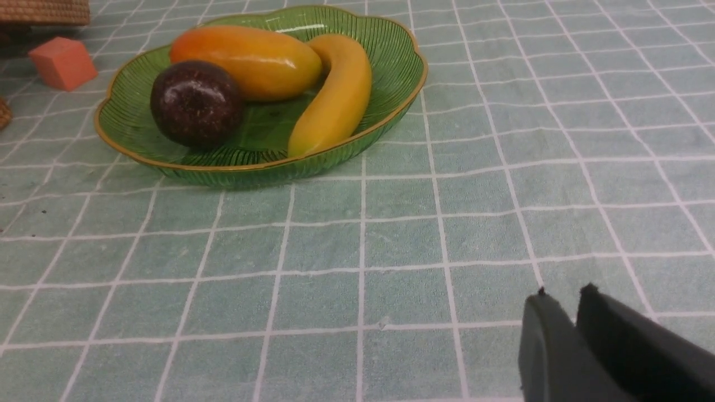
camera to the spot at column 543, row 35 longer than camera to the spot at column 548, row 220? Yes or no? Answer: yes
What distance is the spot at column 449, row 150 from the camera at? Answer in a sentence. Answer: The camera is 36.3 centimetres from the spot at column 449, row 150.
How much more distant from the viewpoint is the spot at column 330, row 58 than the spot at column 207, row 258? Tell me briefly. Answer: Estimated 8.6 centimetres.
I need to know: is the spot at column 93, row 166 over 19 centimetres from the camera? Yes or no? Answer: yes
How far does the camera sit from the spot at column 623, row 143? Answer in a sentence. Answer: It's 35.1 centimetres away.
